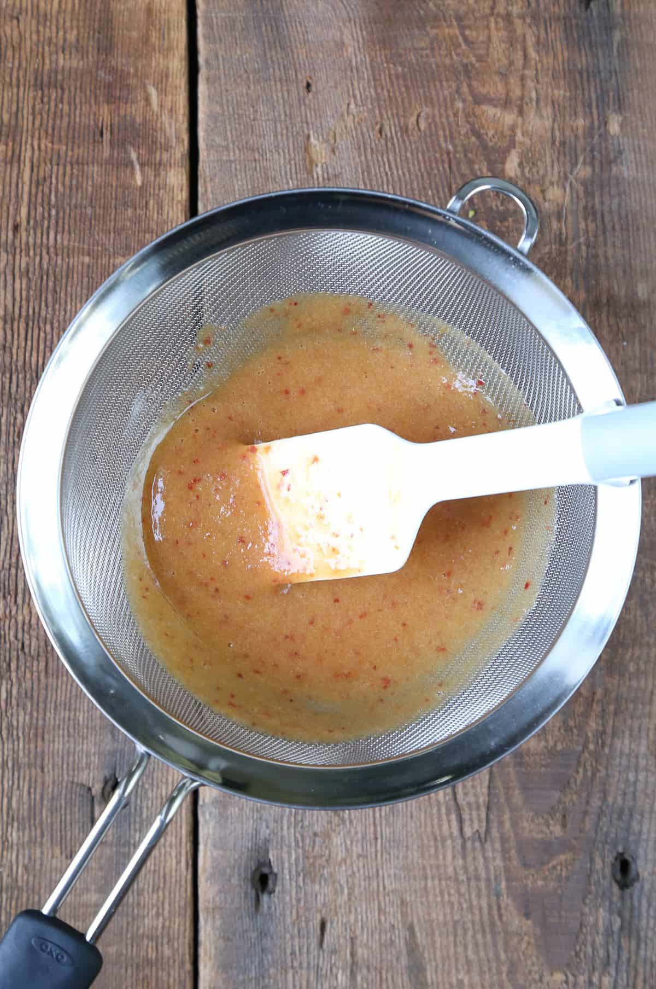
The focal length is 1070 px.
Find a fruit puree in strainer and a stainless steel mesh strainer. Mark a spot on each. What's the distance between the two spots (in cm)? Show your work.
Fruit puree in strainer: at (325, 623), depth ≈ 37.7 cm
Stainless steel mesh strainer: at (155, 369), depth ≈ 38.3 cm
Gap in the image plane ≈ 10.9 cm
Depth gap = 38.3 − 37.7 = 0.6 cm
Straight-line distance = √(gap in the image plane² + depth gap²) = √(10.9² + 0.6²) = 10.9 cm
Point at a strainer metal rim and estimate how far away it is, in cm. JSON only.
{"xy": [47, 505], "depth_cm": 35.0}
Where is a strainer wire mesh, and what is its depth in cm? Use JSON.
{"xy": [172, 373], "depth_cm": 39.0}
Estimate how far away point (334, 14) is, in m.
0.414
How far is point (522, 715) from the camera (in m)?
0.357
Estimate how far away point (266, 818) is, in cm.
40.6
